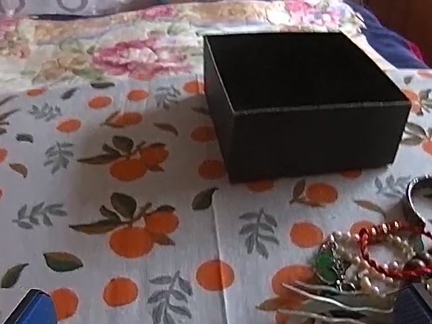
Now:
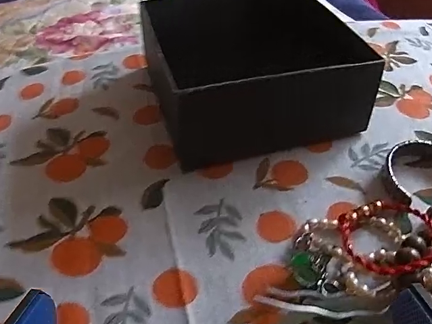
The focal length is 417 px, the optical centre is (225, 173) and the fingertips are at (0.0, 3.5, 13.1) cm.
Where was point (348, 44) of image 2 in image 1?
[383, 88]
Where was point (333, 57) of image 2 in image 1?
[369, 98]
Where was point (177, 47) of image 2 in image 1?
[235, 77]
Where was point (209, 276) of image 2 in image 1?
[245, 269]
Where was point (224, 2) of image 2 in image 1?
[278, 42]
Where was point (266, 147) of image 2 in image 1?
[305, 170]
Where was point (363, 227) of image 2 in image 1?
[381, 243]
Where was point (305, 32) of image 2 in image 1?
[347, 74]
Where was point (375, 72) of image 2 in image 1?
[402, 113]
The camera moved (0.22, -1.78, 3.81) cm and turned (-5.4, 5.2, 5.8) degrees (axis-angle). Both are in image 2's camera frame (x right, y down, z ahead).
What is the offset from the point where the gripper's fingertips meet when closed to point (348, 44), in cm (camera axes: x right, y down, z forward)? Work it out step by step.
Same point in image 1: (383, 88)
Lens distortion: too large to triangulate
Depth ~ 25.9 cm
Right of the camera ~ 8.1 cm
Down from the camera ~ -8.6 cm
Offset = (right, down, depth) - fingertips = (8.1, -8.6, 25.9) - (0.0, 3.5, 13.1) = (8.1, -12.1, 12.8) cm
Between the fingers? no
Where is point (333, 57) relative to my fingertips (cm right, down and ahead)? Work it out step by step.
Same point in image 1: (369, 98)
Lens distortion: too large to triangulate
Depth ~ 27.9 cm
Right of the camera ~ 7.6 cm
Down from the camera ~ -8.2 cm
Offset = (right, down, depth) - fingertips = (7.6, -8.2, 27.9) - (0.0, 3.5, 13.1) = (7.6, -11.7, 14.8) cm
Between the fingers? no
